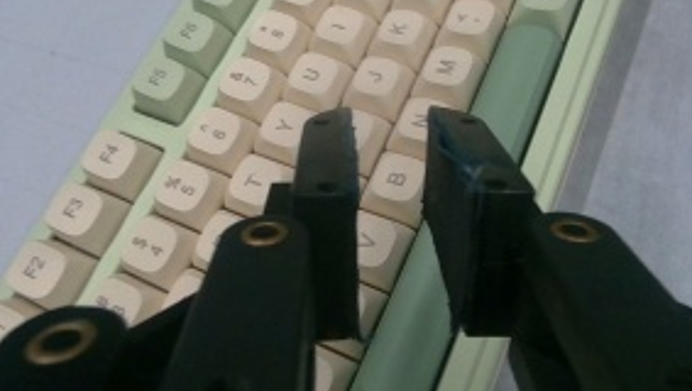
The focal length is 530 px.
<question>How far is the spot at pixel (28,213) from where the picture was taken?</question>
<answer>21.0 centimetres</answer>
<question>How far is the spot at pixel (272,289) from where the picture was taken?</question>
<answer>6.7 centimetres</answer>
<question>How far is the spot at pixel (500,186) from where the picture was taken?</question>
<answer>8.3 centimetres</answer>
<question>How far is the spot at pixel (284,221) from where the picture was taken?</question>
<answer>8.1 centimetres</answer>
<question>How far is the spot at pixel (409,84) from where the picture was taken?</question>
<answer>15.8 centimetres</answer>
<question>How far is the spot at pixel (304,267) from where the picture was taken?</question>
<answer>7.1 centimetres</answer>
